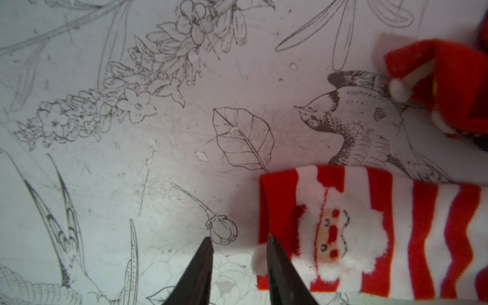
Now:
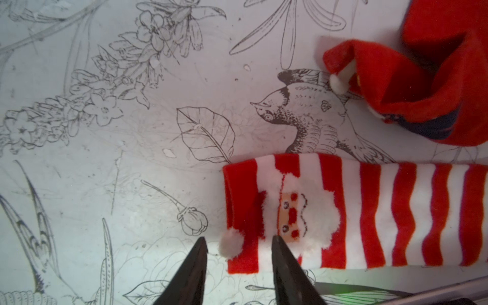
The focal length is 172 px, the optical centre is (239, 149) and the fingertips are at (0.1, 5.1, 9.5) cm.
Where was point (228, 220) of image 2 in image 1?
[260, 232]
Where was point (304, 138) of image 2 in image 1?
[351, 149]
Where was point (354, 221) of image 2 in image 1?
[402, 246]
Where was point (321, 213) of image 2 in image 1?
[366, 234]
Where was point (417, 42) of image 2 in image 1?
out of view
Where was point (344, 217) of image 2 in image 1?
[392, 241]
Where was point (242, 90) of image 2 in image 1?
[286, 92]
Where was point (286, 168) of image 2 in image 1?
[329, 182]
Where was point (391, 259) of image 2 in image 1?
[440, 291]
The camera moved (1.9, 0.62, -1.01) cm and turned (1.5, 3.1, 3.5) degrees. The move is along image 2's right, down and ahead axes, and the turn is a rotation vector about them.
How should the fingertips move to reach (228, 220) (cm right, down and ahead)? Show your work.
Match in image 1: (260, 232)
Lens distortion: small
With the camera's turn undone = (260, 232) rotated by (-1.5, -3.1, -3.5) degrees = (256, 236)
Shift in x = 256 - 228 = 28 px
Pixels from centre = 256 - 239 = 17 px
Depth = (focal length * move right - pixels from centre * move ahead) / shift = (172 * 1.9 - 17 * (-1.01)) / 28 = (326.8 - (-17.17)) / 28 = 343.97 / 28 = 12.3 cm
Right of the camera: about -0.8 cm
Down from the camera: about 4.7 cm
Offset = (right, down, depth) - fingertips = (-0.8, 4.7, 12.3) - (0.1, 5.1, 9.5) = (-0.9, -0.4, 2.8) cm
Between the fingers? no
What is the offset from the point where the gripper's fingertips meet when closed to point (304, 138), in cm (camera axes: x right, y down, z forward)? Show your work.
Match in image 1: (351, 149)
Lens distortion: small
With the camera's turn undone = (351, 149) rotated by (-1.5, -3.1, -3.5) degrees = (338, 147)
Shift in x = 338 - 304 = 34 px
Pixels from centre = 338 - 239 = 99 px
Depth = (focal length * move right - pixels from centre * move ahead) / shift = (172 * 1.9 - 99 * (-1.01)) / 34 = (326.8 - (-99.99)) / 34 = 426.79 / 34 = 12.6 cm
Right of the camera = (x - centre x) * depth / focal length = (304 - 239) * 12.6 / 172 = 4.8 cm
Down from the camera = (y - centre y) * depth / focal length = (138 - 149) * 12.6 / 172 = -0.8 cm
Offset = (right, down, depth) - fingertips = (4.8, -0.8, 12.6) - (0.1, 5.1, 9.5) = (4.7, -5.9, 3.1) cm
Between the fingers? no
